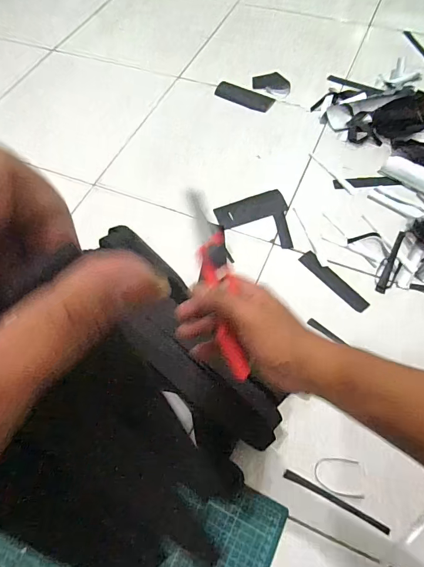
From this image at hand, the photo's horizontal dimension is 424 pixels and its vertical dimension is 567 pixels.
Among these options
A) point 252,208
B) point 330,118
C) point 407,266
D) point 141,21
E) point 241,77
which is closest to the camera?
point 407,266

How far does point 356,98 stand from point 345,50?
22.2 cm

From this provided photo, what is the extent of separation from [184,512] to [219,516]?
0.150 ft

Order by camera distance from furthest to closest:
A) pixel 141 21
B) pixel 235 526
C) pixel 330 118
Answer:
pixel 141 21, pixel 330 118, pixel 235 526

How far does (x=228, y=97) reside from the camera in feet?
2.986

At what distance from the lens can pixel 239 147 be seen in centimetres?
82.4

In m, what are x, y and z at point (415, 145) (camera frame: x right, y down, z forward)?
(0.420, -0.285, 0.764)

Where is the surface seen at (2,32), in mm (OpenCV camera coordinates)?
(-669, -802, 1202)

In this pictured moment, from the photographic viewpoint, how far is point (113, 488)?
0.507 m

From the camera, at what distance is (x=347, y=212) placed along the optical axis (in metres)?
0.714

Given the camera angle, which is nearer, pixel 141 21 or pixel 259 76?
pixel 259 76

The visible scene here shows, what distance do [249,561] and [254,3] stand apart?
135.3cm

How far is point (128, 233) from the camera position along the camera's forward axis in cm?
68.9

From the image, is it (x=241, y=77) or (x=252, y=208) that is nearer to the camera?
(x=252, y=208)

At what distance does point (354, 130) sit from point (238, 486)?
2.379 ft

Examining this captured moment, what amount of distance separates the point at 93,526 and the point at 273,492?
0.239 meters

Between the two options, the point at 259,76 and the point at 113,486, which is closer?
the point at 113,486

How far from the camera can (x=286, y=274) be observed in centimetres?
66.0

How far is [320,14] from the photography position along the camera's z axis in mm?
1056

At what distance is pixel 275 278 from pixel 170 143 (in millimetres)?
401

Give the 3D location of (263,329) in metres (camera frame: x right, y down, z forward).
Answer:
(0.042, 0.037, 0.306)

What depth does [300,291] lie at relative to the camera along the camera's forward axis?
64.1 centimetres

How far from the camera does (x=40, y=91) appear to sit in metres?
0.963
